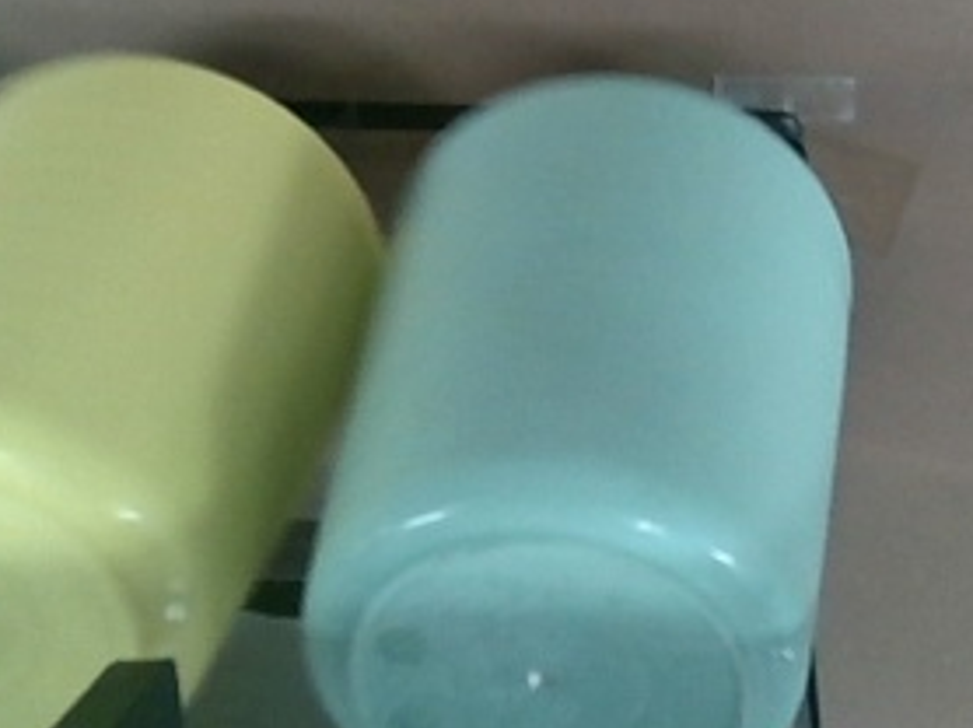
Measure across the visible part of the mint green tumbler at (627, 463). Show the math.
Actual span: about 5.9 cm
Edge pixels: (351, 417), (827, 497)
Span in the image = sqrt((827 - 351)^2 + (497 - 417)^2) = 483 px
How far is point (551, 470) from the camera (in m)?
0.146
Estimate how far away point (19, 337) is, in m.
0.157
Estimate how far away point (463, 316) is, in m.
0.170
